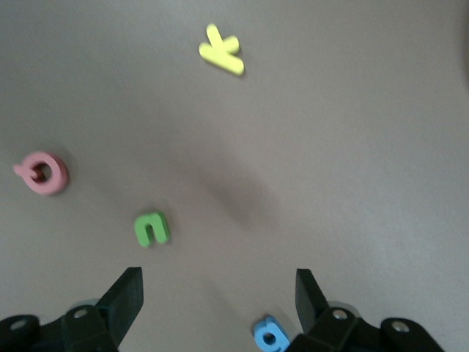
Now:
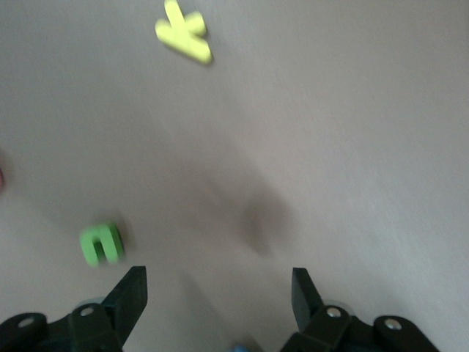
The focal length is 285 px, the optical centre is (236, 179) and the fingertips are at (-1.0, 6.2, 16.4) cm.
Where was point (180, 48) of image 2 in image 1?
[219, 64]
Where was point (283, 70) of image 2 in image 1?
[303, 79]
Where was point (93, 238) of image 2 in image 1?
[146, 224]
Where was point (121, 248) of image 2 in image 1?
[168, 233]
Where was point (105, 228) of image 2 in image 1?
[156, 216]
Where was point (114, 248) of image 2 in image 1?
[163, 232]
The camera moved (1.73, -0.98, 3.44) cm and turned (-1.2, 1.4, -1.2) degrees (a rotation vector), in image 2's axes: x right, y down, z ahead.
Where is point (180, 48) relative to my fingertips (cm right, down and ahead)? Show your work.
Match in image 1: (219, 64)
Lens distortion: small
Corrected for the turn = (219, 64) rotated by (1.2, -1.4, 1.2) degrees = (214, 56)
Shift in x = 214 - 180 = 34 px
Pixels from centre = 214 - 236 = -22 px
Depth = (focal length * move right - pixels from centre * move ahead) / shift = (285 * 1.73 - (-22) * 3.44) / 34 = (493.05 - (-75.68)) / 34 = 568.73 / 34 = 16.7 cm
Right of the camera = (x - centre x) * depth / focal length = (180 - 236) * 16.7 / 285 = -3.3 cm
Down from the camera = (y - centre y) * depth / focal length = (48 - 179) * 16.7 / 285 = -7.7 cm
Offset = (right, down, depth) - fingertips = (-3.3, -7.7, 16.7) - (-1.0, 6.2, 16.4) = (-2.3, -13.9, 0.3) cm
Between the fingers? no
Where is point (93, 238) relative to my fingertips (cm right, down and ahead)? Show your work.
Match in image 1: (146, 224)
Lens distortion: small
Corrected for the turn = (146, 224) rotated by (1.2, -1.4, 1.2) degrees = (138, 216)
Shift in x = 138 - 93 = 45 px
Pixels from centre = 138 - 236 = -98 px
Depth = (focal length * move right - pixels from centre * move ahead) / shift = (285 * 1.73 - (-98) * 3.44) / 45 = (493.05 - (-337.12)) / 45 = 830.17 / 45 = 18.4 cm
Right of the camera = (x - centre x) * depth / focal length = (93 - 236) * 18.4 / 285 = -9.2 cm
Down from the camera = (y - centre y) * depth / focal length = (238 - 179) * 18.4 / 285 = 3.8 cm
Offset = (right, down, depth) - fingertips = (-9.2, 3.8, 18.4) - (-1.0, 6.2, 16.4) = (-8.2, -2.4, 2.0) cm
Between the fingers? no
